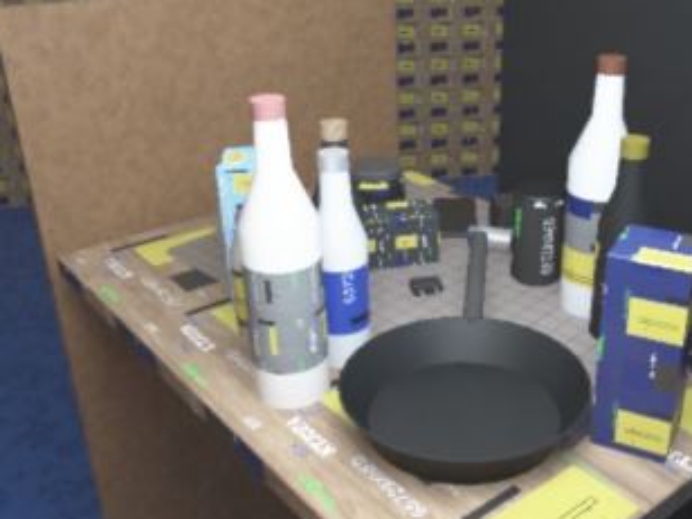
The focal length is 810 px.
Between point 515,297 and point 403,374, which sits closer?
point 403,374

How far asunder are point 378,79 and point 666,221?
549mm

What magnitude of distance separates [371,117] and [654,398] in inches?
33.54

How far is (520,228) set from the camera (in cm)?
99.4

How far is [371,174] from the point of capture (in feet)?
3.685

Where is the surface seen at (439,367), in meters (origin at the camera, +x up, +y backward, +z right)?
(-0.114, -0.859, 0.099)

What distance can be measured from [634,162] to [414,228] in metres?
0.339

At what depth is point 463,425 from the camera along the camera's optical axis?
766mm

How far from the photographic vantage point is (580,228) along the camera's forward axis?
90.0 cm

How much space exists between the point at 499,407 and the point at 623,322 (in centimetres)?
17.3

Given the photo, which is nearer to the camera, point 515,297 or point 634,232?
point 634,232

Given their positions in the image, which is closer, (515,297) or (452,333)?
(452,333)

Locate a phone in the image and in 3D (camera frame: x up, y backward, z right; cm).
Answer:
[454, 216], at (6.5, -121.7, 16.4)

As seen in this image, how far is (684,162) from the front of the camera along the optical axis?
4.156 feet

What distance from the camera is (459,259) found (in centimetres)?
110.2

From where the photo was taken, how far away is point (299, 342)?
0.788 meters

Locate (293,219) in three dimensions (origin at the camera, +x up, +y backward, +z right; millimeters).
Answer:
(36, -741, -47)

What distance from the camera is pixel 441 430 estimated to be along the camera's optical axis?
0.763 meters
